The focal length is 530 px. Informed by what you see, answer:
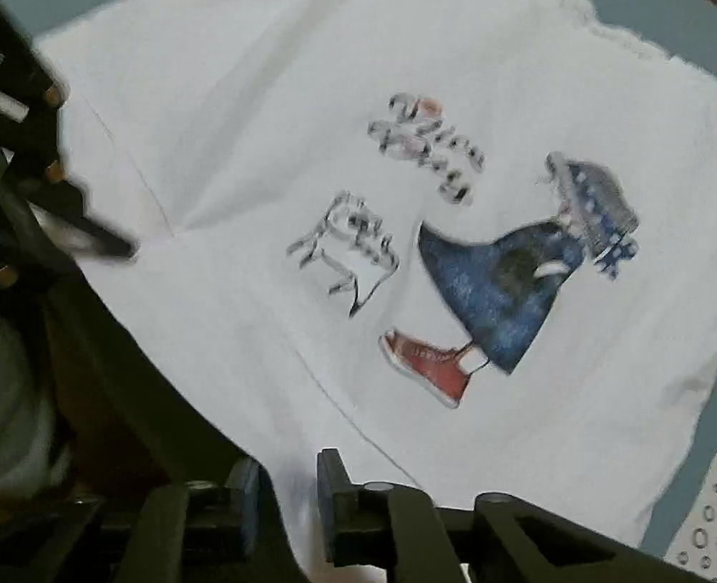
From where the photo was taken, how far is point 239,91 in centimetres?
27.8

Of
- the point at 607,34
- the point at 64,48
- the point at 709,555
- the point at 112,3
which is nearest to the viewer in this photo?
the point at 709,555

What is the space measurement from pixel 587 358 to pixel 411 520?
0.162 metres

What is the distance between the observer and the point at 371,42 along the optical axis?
0.328 metres

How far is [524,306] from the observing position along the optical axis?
228mm

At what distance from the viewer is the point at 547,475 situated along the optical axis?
18.8 cm

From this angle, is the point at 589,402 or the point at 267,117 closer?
the point at 589,402

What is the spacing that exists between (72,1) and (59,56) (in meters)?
0.101

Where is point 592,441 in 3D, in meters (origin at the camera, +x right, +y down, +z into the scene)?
(0.099, 0.060, 0.199)

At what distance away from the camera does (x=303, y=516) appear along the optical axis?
15.4 cm

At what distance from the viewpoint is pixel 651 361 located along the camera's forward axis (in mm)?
225

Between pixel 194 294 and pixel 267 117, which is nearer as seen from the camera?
pixel 194 294

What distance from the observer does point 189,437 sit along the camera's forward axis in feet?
0.576

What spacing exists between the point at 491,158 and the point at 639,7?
0.469 m

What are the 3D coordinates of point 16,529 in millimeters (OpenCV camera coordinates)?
(-54, 37, 65)

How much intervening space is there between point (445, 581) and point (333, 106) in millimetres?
260

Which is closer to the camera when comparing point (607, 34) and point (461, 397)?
point (461, 397)

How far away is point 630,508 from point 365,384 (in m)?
0.124

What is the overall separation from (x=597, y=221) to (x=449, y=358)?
5.13 inches

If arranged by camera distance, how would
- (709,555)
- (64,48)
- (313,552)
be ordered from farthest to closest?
(64,48), (709,555), (313,552)

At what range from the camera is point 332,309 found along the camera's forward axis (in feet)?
0.697

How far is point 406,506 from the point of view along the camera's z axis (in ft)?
0.309

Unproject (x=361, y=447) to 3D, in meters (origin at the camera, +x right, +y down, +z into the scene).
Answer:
(0.001, 0.055, 0.183)
